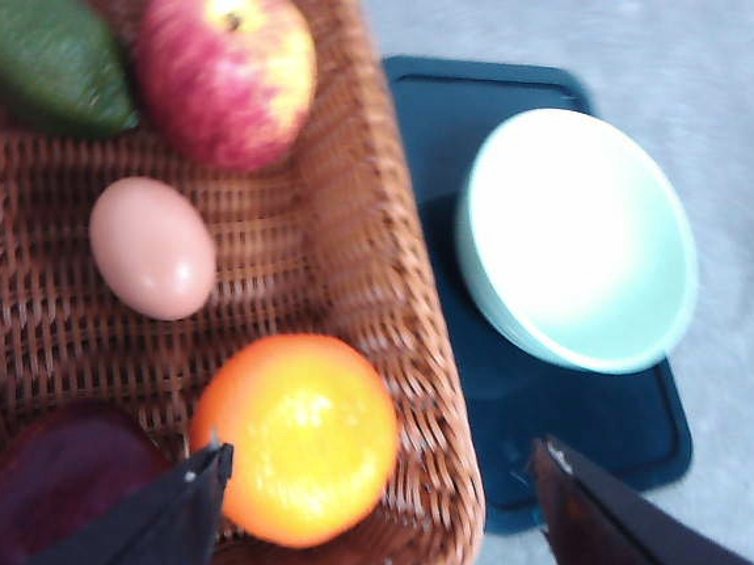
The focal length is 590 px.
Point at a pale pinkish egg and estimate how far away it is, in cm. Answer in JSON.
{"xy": [154, 249], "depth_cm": 22.4}
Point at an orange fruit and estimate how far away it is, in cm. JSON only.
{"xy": [302, 407], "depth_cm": 21.1}
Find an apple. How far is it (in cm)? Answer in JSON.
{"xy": [223, 66], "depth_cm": 22.2}
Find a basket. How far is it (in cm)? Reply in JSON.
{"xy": [316, 232], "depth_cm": 28.7}
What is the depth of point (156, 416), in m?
0.247
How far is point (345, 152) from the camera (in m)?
0.274
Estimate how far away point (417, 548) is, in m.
0.234
